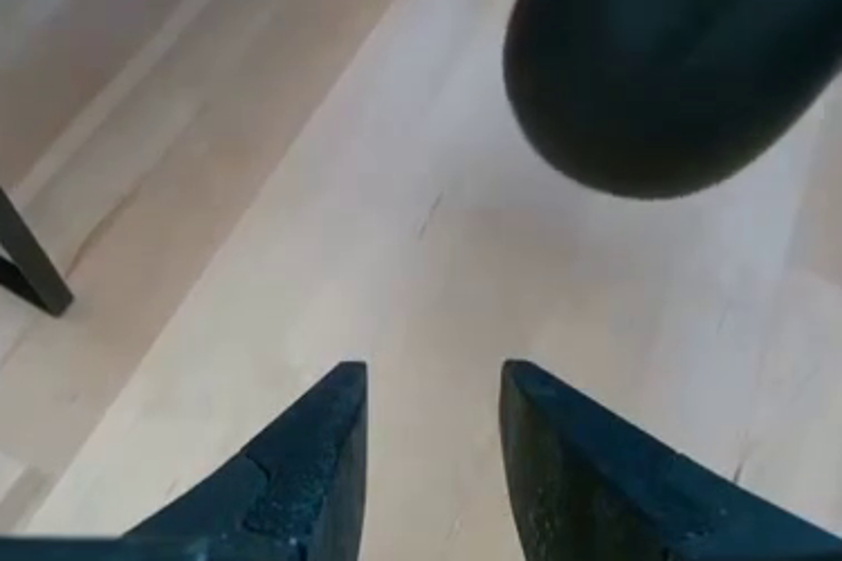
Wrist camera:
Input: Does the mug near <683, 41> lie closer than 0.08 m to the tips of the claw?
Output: No
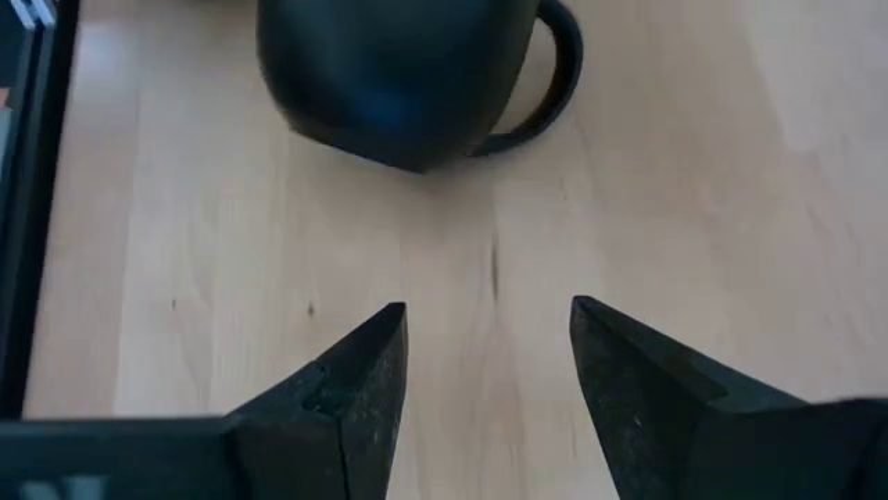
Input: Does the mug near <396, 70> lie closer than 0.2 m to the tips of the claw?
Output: Yes
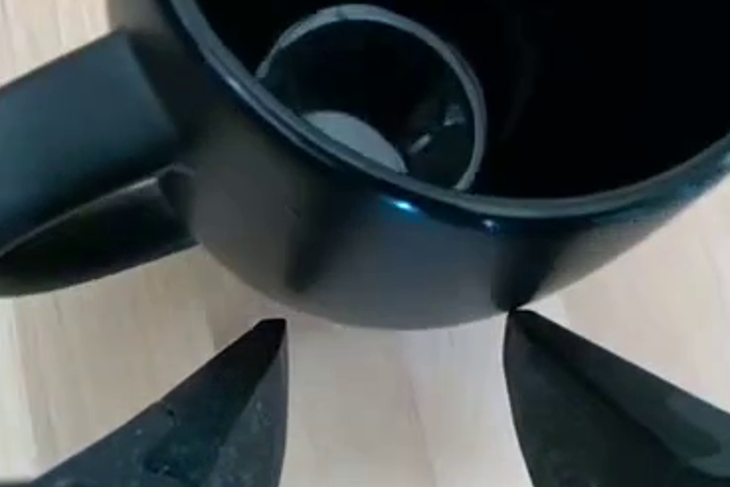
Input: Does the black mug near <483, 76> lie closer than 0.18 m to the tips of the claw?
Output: Yes
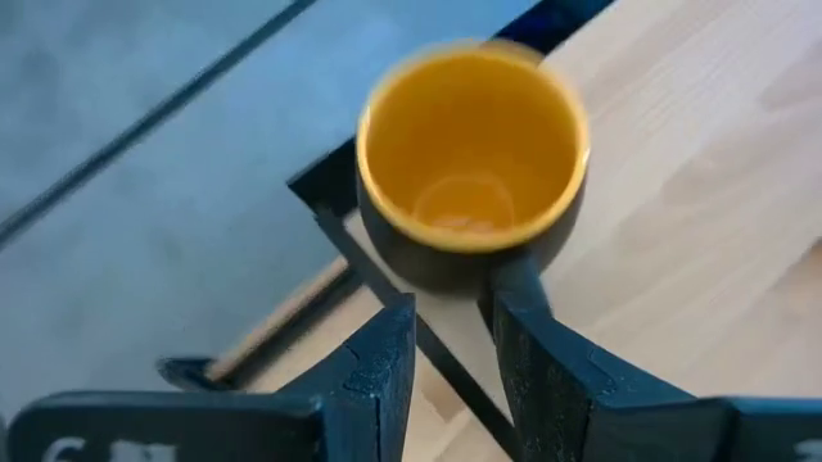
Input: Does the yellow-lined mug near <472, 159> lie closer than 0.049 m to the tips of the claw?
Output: No
